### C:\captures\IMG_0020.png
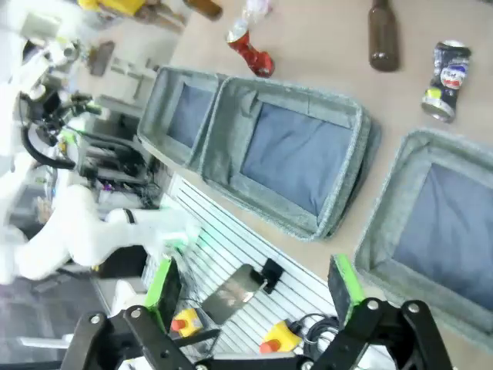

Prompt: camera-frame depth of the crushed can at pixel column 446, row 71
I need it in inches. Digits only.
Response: 12.3

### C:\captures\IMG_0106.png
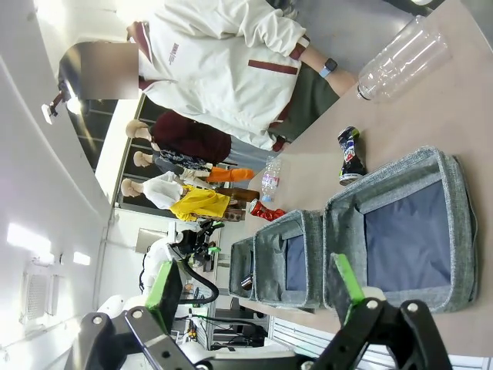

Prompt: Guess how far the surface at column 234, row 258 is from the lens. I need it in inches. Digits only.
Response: 44.7

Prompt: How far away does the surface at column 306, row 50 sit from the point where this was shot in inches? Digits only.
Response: 27.6

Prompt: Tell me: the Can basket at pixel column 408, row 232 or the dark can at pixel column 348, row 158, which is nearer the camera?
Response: Can basket

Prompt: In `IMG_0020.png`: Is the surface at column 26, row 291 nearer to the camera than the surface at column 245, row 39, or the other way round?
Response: surface at column 245, row 39

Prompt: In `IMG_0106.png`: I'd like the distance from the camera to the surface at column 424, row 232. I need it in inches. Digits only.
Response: 15.0

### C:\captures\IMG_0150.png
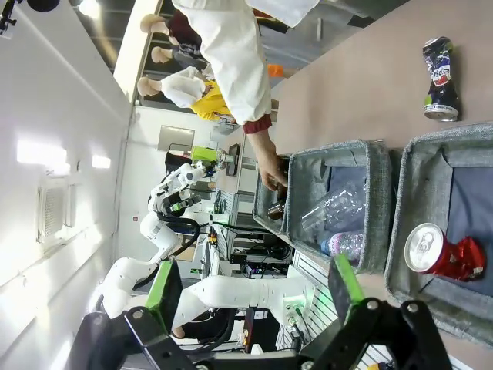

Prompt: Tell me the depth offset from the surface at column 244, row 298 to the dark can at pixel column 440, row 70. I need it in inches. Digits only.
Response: -23.4

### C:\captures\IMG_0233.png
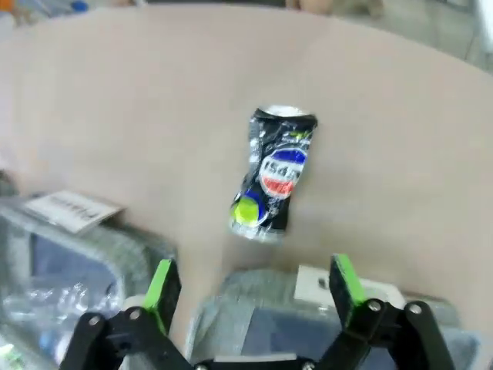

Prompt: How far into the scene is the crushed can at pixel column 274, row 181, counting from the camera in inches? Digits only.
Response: 10.2

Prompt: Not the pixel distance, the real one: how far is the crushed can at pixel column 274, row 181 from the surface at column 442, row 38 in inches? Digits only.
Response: 56.2

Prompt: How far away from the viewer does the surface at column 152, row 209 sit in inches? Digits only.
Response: 12.9

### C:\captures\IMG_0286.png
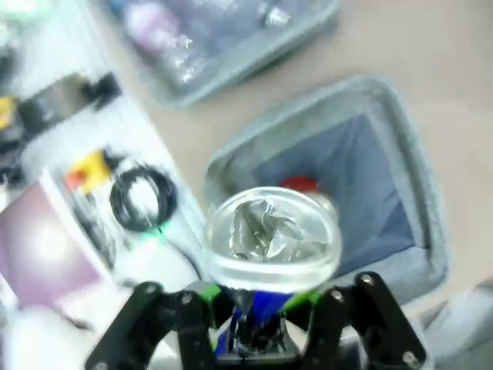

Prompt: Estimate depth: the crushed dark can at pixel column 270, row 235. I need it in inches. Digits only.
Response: 5.1

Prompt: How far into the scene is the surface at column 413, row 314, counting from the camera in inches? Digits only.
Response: 15.5

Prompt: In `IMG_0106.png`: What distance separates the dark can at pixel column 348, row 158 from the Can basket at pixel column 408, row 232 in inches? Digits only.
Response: 8.5

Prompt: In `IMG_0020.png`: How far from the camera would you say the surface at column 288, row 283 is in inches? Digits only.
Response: 26.1

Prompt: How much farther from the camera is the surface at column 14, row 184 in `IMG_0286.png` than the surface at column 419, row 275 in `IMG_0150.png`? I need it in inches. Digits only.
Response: 10.7

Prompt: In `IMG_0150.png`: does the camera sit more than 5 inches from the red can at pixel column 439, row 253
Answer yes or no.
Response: Yes

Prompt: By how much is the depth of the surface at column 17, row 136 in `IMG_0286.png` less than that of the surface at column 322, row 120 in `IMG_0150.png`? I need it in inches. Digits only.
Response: 13.0

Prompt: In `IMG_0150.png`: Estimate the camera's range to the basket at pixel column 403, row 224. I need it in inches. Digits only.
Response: 13.5

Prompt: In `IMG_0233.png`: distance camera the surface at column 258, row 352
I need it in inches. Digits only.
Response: 11.1

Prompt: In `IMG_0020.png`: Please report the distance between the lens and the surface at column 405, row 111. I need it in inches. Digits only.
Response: 15.4

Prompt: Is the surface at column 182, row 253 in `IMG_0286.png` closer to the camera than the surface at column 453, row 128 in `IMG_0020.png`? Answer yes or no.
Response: No

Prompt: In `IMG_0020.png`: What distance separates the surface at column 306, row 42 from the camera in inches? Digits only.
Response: 20.5

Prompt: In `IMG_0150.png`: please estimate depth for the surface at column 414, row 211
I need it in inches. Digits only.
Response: 13.8

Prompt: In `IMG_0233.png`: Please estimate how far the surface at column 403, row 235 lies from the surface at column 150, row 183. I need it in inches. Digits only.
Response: 11.8

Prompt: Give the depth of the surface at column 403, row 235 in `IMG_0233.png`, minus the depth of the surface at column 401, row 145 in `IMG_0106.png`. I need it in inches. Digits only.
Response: -8.0

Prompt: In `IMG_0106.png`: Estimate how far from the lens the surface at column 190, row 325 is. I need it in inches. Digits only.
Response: 99.3

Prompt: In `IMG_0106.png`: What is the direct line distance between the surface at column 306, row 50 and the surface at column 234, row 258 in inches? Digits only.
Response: 32.7

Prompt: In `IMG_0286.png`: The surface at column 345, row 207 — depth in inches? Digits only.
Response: 13.8

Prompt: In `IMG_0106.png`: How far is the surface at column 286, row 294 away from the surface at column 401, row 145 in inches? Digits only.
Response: 20.6

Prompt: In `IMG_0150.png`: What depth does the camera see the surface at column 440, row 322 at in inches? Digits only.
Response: 9.3

